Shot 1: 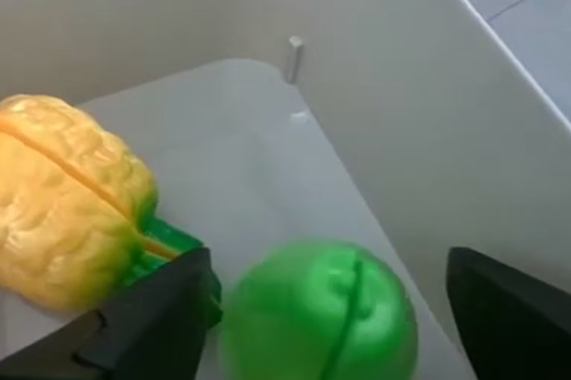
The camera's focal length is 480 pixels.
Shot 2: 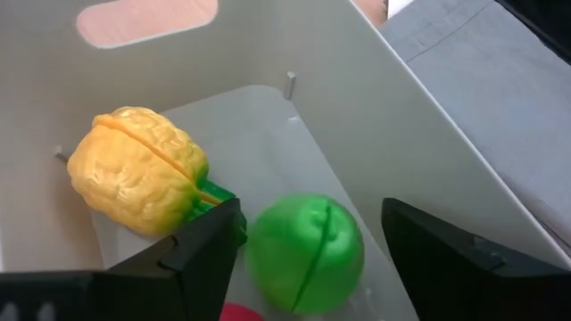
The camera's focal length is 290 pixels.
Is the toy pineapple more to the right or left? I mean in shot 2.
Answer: left
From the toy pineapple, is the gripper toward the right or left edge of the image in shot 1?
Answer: right
